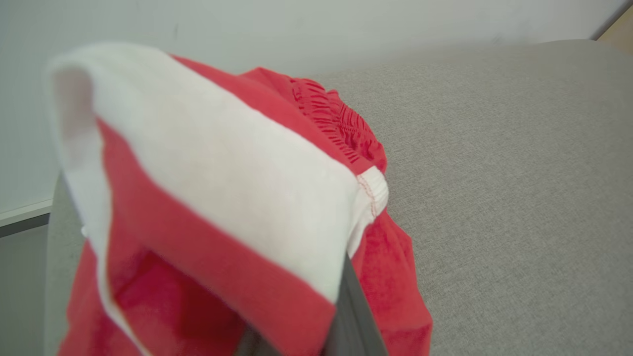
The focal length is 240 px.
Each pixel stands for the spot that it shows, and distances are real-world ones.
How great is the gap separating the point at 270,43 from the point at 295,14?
0.053m

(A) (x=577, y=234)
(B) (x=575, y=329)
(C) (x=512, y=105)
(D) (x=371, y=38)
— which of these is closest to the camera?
(B) (x=575, y=329)

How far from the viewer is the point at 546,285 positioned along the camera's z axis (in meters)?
0.159

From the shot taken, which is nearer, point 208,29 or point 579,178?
point 579,178

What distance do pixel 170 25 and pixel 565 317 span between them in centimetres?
48.3

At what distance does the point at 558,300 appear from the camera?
15.4cm

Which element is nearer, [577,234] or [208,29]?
[577,234]

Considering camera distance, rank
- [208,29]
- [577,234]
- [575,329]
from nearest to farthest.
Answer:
[575,329], [577,234], [208,29]

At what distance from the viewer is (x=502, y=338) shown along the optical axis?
14.3 cm

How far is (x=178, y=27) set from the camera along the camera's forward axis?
0.300 meters

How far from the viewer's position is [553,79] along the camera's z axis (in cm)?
28.2

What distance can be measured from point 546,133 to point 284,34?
34.9 cm

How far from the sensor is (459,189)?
0.189 meters

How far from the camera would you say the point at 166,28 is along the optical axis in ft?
0.975

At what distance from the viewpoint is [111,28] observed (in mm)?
277

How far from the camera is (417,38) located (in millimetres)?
410

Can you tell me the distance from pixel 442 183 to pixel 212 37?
1.131 feet

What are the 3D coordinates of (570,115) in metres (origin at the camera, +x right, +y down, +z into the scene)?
(0.281, -0.090, 0.246)

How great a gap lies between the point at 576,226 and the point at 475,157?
0.308 feet

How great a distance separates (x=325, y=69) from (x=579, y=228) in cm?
39.5

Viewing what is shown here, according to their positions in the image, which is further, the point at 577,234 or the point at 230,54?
the point at 230,54

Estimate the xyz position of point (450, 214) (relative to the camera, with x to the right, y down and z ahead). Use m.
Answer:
(0.102, 0.013, 0.178)

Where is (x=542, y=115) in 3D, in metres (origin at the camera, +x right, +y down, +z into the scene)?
(0.243, -0.087, 0.243)
